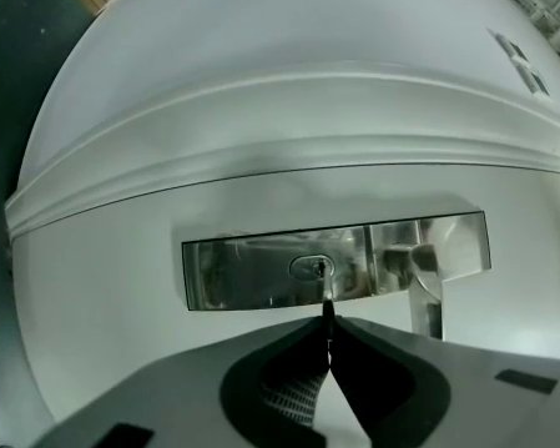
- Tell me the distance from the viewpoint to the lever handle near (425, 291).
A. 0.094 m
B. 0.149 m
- A. 0.094 m
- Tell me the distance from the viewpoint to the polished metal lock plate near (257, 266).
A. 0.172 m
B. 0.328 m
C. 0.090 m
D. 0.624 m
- A. 0.172 m
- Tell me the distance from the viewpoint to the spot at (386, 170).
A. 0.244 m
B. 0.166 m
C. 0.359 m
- B. 0.166 m
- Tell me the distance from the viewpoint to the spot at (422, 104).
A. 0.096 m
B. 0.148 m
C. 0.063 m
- B. 0.148 m
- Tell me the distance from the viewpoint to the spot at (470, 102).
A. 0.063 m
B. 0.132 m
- B. 0.132 m
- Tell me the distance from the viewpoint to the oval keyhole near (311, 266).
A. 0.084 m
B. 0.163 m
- B. 0.163 m
